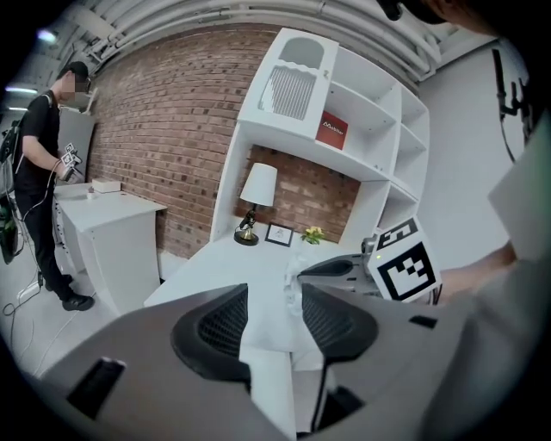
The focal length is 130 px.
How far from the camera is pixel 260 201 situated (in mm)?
555

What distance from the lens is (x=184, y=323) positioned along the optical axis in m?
0.04

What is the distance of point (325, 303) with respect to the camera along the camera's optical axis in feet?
0.23

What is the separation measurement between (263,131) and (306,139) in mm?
176

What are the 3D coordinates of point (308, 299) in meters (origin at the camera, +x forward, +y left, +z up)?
(0.093, -0.027, -0.063)

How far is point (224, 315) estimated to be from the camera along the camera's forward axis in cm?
6.4

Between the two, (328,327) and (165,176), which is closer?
(328,327)

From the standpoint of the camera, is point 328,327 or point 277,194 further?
point 277,194

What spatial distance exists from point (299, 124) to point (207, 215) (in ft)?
2.49

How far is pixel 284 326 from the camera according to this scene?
262 millimetres

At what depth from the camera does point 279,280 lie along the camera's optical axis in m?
0.44

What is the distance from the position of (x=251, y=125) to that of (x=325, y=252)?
0.80 m

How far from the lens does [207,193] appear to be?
2.586 ft

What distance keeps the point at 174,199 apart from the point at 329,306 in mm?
1065

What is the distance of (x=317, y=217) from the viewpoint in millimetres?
836

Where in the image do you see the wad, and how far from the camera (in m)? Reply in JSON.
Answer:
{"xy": [293, 280], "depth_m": 0.224}

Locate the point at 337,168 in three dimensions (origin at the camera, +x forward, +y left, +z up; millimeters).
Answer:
(660, -346, 294)

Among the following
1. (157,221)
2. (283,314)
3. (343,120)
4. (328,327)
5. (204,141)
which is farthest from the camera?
(157,221)
